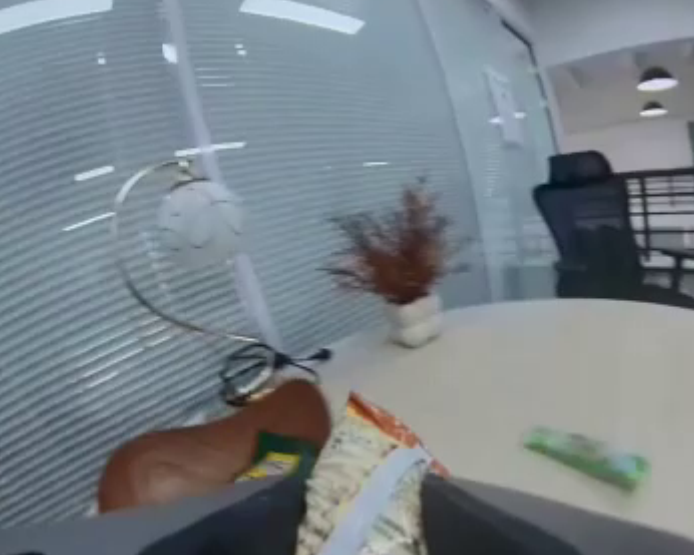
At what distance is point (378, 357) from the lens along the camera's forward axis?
0.508 meters

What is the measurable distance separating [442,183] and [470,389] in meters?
0.983

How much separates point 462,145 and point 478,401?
1.257 metres

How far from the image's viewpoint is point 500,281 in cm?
145.8

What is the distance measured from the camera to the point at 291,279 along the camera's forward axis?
74.1 cm

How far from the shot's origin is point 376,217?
924 millimetres

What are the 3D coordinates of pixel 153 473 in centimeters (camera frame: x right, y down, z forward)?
(-20.7, 19.6, 24.7)

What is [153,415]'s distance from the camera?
54.0cm

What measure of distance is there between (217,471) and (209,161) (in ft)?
1.977

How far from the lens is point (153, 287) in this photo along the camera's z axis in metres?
0.568

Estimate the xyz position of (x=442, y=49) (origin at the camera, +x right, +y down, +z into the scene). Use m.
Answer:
(0.413, -1.064, 1.216)

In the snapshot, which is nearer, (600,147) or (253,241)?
(253,241)

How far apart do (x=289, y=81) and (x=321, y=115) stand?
0.409 ft

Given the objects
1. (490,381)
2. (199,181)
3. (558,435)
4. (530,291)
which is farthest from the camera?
(530,291)

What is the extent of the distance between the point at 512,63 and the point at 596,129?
56.07 inches

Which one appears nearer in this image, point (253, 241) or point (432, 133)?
point (253, 241)

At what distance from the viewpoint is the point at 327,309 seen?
80.1 cm

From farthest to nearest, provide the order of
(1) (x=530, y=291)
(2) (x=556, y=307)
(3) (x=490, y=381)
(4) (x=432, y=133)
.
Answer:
(1) (x=530, y=291) → (4) (x=432, y=133) → (2) (x=556, y=307) → (3) (x=490, y=381)

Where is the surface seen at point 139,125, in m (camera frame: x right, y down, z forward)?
(-0.430, -0.328, 0.551)

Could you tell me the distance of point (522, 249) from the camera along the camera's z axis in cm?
165.7

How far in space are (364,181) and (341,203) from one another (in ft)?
0.381

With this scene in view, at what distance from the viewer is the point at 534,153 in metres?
1.932
